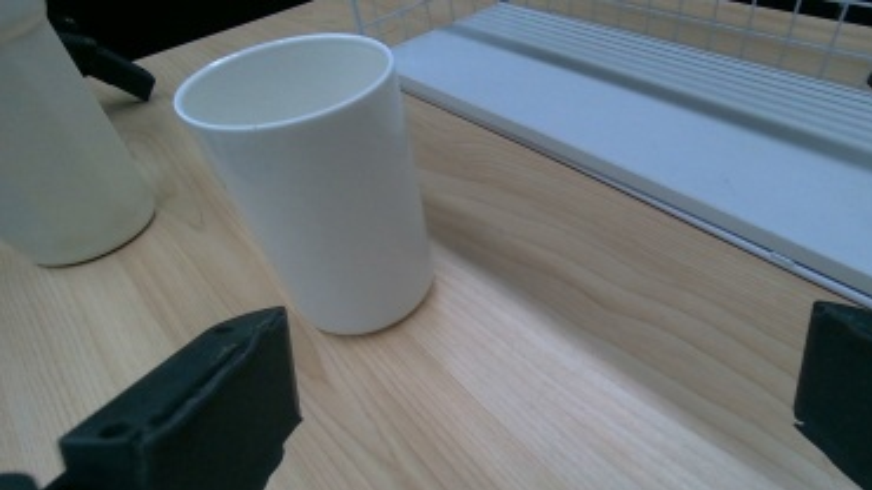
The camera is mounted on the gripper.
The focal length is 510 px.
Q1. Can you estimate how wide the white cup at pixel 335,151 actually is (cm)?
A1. 6.2 cm.

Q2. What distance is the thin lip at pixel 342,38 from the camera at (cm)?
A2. 19.0 cm.

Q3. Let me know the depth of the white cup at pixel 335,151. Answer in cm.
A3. 15.6 cm.

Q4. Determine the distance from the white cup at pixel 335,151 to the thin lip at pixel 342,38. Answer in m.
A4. 0.063 m.

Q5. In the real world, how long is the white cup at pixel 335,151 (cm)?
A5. 11.6 cm.

